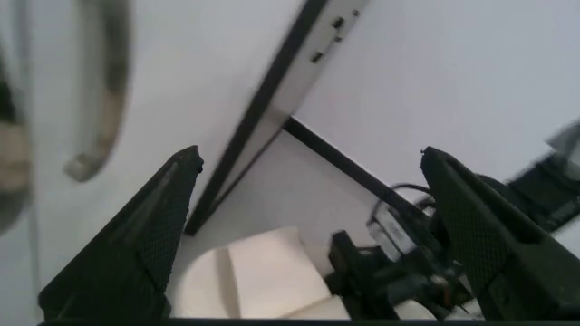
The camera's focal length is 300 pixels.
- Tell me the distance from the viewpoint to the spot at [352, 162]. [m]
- Estimated at 1.051 m.
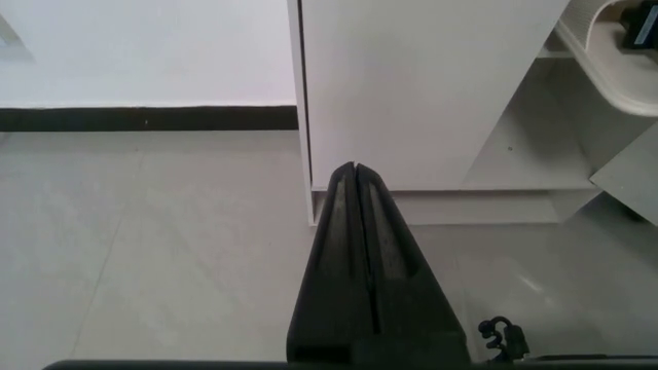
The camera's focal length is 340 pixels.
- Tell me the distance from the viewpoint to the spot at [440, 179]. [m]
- Estimated at 0.489 m.
